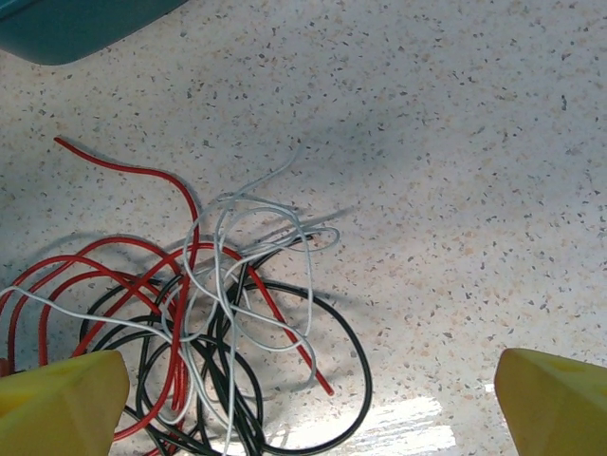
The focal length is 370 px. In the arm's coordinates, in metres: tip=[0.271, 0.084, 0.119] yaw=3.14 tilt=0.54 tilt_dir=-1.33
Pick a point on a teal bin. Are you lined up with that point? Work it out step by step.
Teal bin: pixel (47, 32)
Spot straight below the gripper: (337, 311)
Error right in the picture ≈ -0.142 m
Error up in the picture ≈ 0.143 m
Picture right, in the arm's axes = (cos(yaw), sin(yaw)) = (cos(3.14), sin(3.14)) = (-1.000, 0.002)
Picture up, in the arm's axes = (-sin(yaw), cos(yaw)) = (-0.002, -1.000)
Move = error right × picture right + error up × picture up = -0.142 × (-1.000, 0.002) + 0.143 × (-0.002, -1.000) = (0.142, -0.143) m
Target = tip + move = (0.271, 0.084) + (0.142, -0.143) = (0.413, -0.059) m
Distance to move = √(0.142² + (-0.143)²) = 0.202 m
Lined up (within 0.02 m)? 0.202 ≥ 0.02, so no
